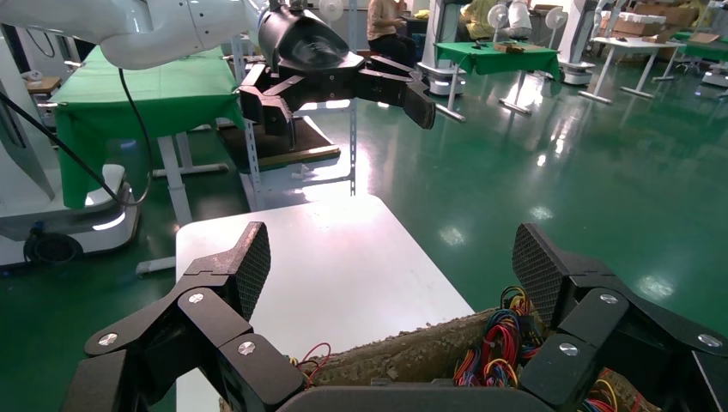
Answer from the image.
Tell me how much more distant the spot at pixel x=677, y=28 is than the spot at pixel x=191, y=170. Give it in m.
2.2 meters

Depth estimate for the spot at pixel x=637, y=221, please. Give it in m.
1.9 meters

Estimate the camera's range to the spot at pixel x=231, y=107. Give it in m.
1.1 meters

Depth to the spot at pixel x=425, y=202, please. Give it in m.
1.9 meters

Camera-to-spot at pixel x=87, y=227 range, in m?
1.4 meters

